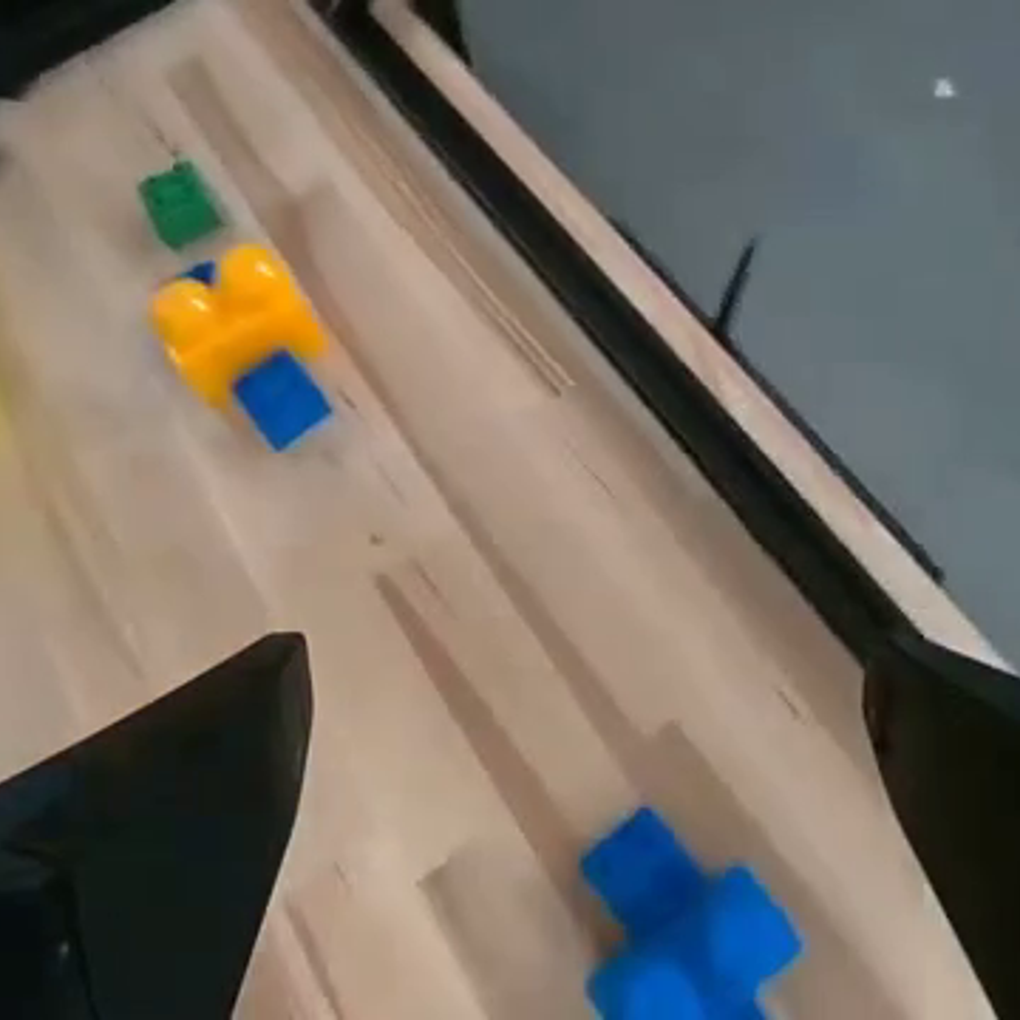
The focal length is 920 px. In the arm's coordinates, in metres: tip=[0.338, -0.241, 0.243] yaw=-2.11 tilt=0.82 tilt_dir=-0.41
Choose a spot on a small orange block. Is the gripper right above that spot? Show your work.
Small orange block: pixel (239, 321)
Going straight down, the gripper lands at: (633, 861)
Offset right in the picture ~ -0.160 m
Offset up in the picture ~ 0.221 m
Picture right, in the arm's axes = (cos(yaw), sin(yaw)) = (cos(-2.11), sin(-2.11)) = (-0.513, -0.858)
Picture up, in the arm's axes = (-sin(yaw), cos(yaw)) = (0.858, -0.513)
Move = offset right * picture right + offset up * picture up = -0.160 * (-0.513, -0.858) + 0.221 * (0.858, -0.513) = (0.272, 0.024) m
Goal = tip + move = (0.338, -0.241) + (0.272, 0.024) = (0.610, -0.217) m
Distance to move = sqrt(0.272**2 + 0.024**2) = 0.273 m
Lined up (within 0.02 m)? 0.273 >= 0.02, so no
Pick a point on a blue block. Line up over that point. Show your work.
Blue block: pixel (281, 398)
Going straight down, the gripper lands at: (633, 861)
Offset right in the picture ~ -0.145 m
Offset up in the picture ~ 0.194 m
Picture right, in the arm's axes = (cos(yaw), sin(yaw)) = (cos(-2.11), sin(-2.11)) = (-0.513, -0.858)
Picture up, in the arm's axes = (-sin(yaw), cos(yaw)) = (0.858, -0.513)
Move = offset right * picture right + offset up * picture up = -0.145 * (-0.513, -0.858) + 0.194 * (0.858, -0.513) = (0.241, 0.025) m
Goal = tip + move = (0.338, -0.241) + (0.241, 0.025) = (0.579, -0.216) m
Distance to move = sqrt(0.241**2 + 0.025**2) = 0.242 m
Lined up to begin with (within 0.02 m)? 0.242 >= 0.02, so no
